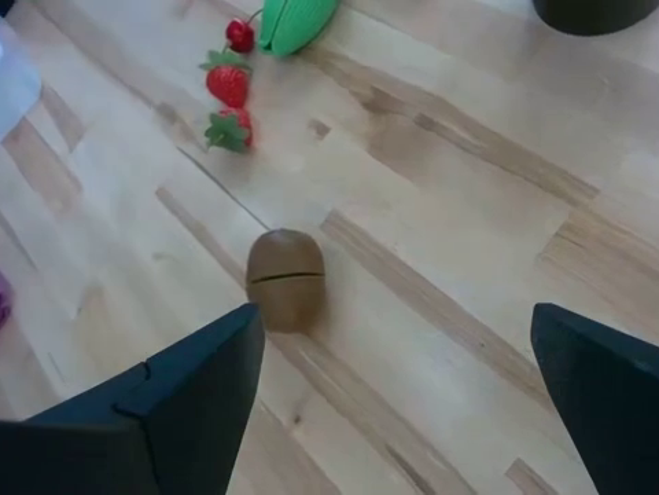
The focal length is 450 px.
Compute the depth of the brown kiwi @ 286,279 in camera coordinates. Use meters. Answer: ~0.267 m
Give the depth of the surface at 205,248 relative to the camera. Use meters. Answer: ~0.357 m
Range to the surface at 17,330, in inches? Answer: ~17.1 in
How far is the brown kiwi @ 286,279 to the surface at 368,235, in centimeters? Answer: ~6.5 cm
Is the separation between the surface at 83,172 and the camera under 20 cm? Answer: no
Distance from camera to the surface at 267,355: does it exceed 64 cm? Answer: no
